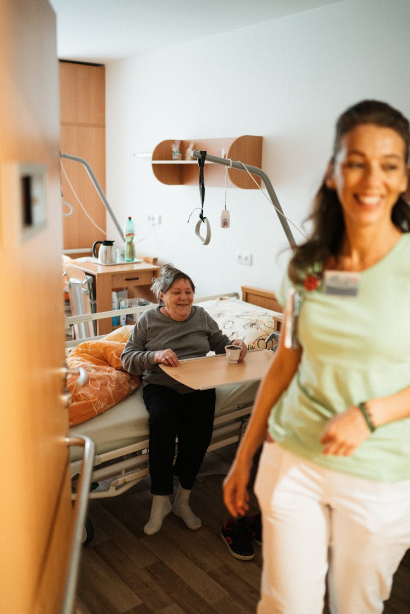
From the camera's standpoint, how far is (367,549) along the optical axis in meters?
1.09

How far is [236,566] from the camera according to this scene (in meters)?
2.21

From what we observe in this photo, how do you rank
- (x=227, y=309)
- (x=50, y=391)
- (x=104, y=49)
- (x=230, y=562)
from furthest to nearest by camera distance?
(x=104, y=49) → (x=227, y=309) → (x=230, y=562) → (x=50, y=391)

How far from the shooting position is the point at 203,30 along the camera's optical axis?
411 cm

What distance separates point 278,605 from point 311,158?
2.85 meters

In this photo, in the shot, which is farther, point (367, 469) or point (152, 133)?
point (152, 133)

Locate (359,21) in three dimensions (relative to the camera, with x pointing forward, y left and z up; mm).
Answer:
(3135, -851, 1573)

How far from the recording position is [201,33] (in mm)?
4203

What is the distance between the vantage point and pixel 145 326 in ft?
8.80

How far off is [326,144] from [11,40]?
2841 mm

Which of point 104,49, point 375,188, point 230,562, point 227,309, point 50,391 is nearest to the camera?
point 375,188

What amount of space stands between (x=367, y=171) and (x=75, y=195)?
502 centimetres

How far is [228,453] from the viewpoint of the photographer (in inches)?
121

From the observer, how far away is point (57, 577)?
1385 millimetres

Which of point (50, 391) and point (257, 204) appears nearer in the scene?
point (50, 391)

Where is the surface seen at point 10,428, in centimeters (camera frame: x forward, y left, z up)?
(88, 30, -19)

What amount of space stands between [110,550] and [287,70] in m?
2.96

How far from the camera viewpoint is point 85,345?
2801mm

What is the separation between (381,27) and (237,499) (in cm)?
274

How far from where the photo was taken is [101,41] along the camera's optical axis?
462 cm

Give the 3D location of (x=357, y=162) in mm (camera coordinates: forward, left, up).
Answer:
(1037, -278, 263)

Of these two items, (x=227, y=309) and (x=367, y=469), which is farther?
(x=227, y=309)

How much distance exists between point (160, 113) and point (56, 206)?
12.7 feet
